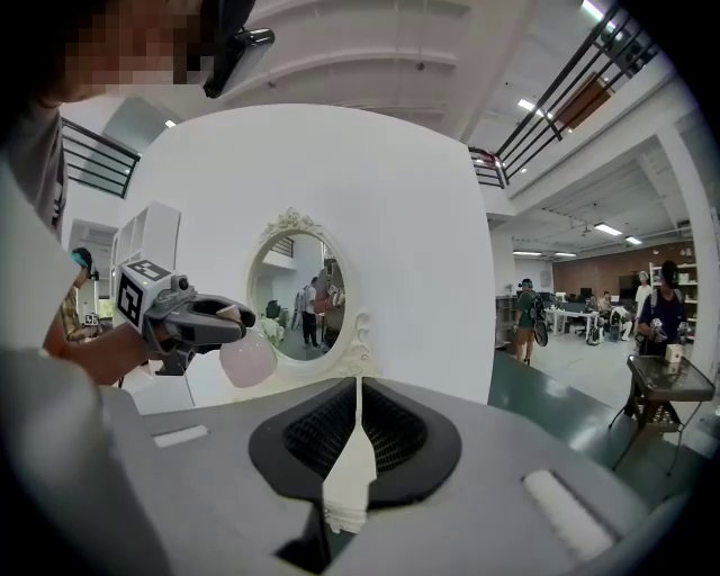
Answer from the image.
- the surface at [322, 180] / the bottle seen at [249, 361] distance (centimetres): 81.0
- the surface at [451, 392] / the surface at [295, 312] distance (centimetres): 84.5
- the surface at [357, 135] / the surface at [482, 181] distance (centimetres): 264.0
